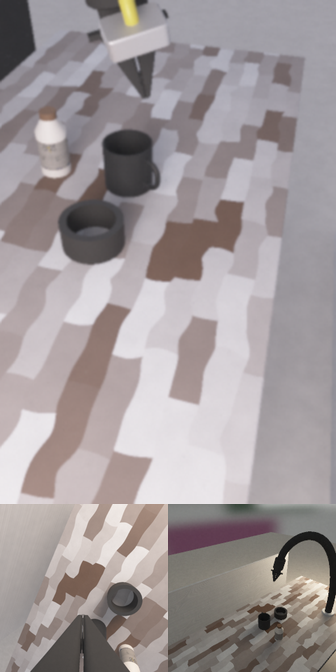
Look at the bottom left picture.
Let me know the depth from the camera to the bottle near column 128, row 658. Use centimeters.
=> 32.5 cm or so.
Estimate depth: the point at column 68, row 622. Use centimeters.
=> Around 41.8 cm.
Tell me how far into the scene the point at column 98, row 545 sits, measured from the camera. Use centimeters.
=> Roughly 32.2 cm from the viewpoint.
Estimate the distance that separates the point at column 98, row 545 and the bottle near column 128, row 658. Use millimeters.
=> Close to 385 mm.
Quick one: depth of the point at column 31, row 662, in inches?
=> Depth: 20.9 in.
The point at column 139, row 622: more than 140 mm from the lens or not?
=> yep
